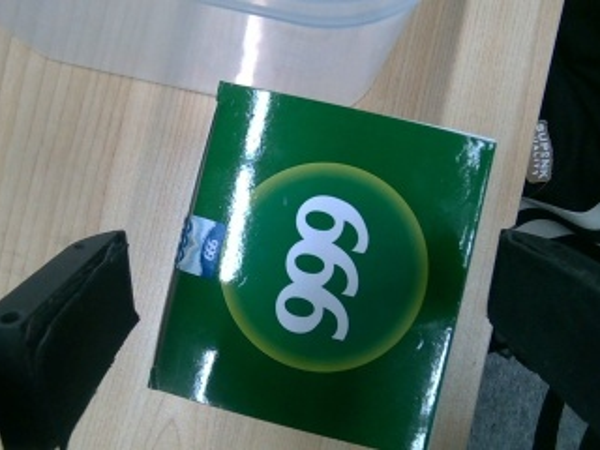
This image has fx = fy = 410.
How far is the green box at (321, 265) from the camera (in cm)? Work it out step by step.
True size ≈ 8.3 cm
Endpoints: (287, 424), (356, 111)
Size in pixels = √((356 - 287)² + (424 - 111)²) = 321 px
Distance from the camera = focal length · true size / size in pixels = 410 · 8.3 / 321 = 10.6 cm
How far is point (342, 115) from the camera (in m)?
0.107
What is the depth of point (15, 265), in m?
0.188
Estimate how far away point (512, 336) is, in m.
0.086
